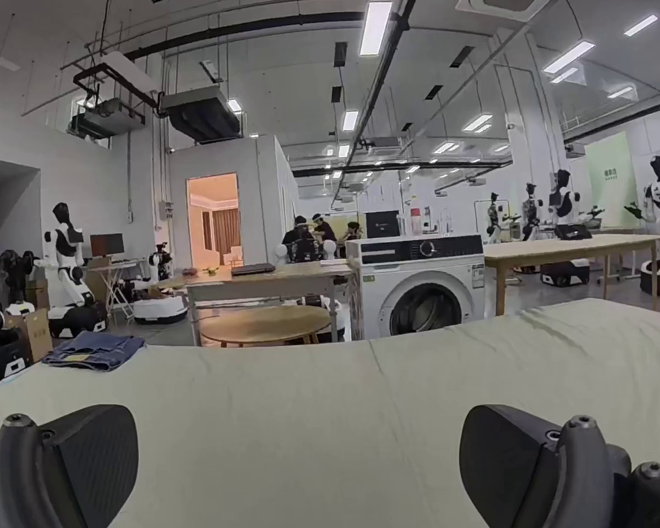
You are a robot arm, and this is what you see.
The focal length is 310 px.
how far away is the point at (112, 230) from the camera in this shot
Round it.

Somewhere near 4.8 m.

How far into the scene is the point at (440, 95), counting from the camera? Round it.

Close to 8.4 m.

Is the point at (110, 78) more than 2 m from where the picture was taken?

yes

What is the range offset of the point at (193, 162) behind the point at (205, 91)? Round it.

The gap is 1.5 m.

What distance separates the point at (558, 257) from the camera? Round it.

Roughly 1.3 m.

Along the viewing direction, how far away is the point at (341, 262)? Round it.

1.6 m or so.

